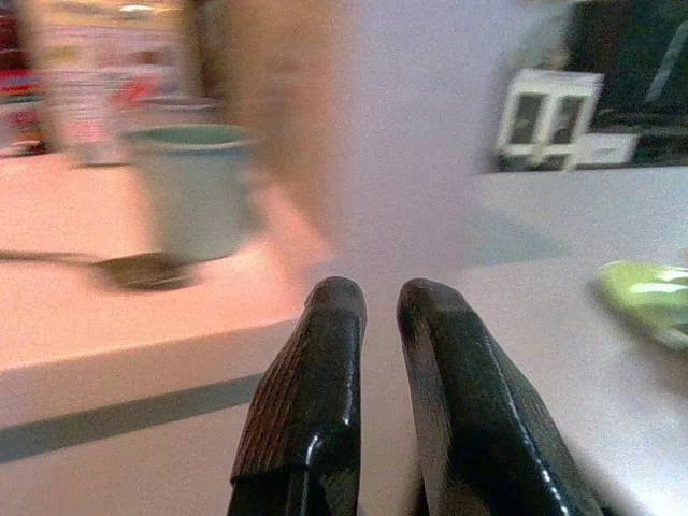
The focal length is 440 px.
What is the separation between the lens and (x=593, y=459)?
0.294m

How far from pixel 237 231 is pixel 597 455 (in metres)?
0.296

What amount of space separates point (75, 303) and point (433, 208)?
218 mm

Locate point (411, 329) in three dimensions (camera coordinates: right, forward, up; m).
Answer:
(0.013, 0.089, -0.015)

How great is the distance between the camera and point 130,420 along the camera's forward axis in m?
0.256

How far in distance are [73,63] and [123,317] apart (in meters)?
0.352

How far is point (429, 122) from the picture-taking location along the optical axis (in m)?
0.237

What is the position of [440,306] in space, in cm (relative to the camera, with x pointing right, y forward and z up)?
(1.7, 7.9, -0.9)

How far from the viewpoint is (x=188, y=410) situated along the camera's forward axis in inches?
10.58

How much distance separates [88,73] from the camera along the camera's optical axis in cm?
45.9

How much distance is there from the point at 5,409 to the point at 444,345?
0.241m

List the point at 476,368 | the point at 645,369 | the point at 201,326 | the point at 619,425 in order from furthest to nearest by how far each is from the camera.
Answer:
the point at 645,369, the point at 619,425, the point at 201,326, the point at 476,368

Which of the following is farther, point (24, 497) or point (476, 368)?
point (24, 497)

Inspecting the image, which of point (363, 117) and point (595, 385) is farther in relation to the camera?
point (595, 385)

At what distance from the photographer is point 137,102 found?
487 millimetres

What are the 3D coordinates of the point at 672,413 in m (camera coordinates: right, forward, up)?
(0.248, 0.333, -0.119)

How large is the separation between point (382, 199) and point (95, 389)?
0.184m

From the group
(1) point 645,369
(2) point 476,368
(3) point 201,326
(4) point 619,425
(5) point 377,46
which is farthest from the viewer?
(1) point 645,369

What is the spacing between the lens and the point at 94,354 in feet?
0.721

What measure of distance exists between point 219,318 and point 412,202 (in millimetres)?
130

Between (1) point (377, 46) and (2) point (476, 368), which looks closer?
(2) point (476, 368)

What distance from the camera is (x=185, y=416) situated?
0.886ft

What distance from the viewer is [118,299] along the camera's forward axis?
10.24 inches
